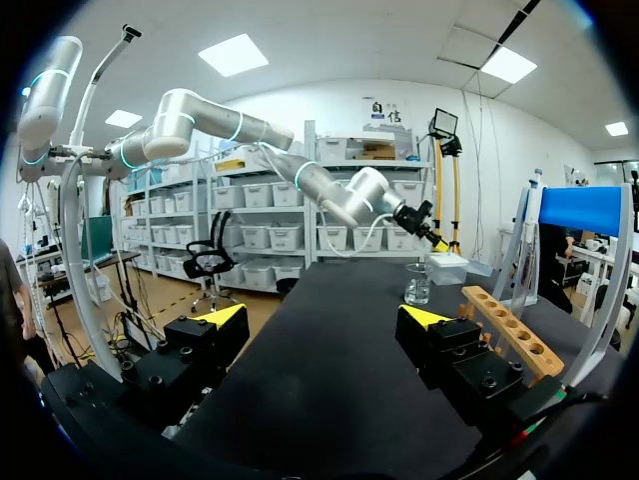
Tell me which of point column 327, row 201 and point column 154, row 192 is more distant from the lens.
It would be point column 154, row 192.
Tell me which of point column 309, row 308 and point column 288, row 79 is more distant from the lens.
It would be point column 288, row 79.
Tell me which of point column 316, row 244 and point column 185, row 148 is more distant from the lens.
It would be point column 316, row 244.
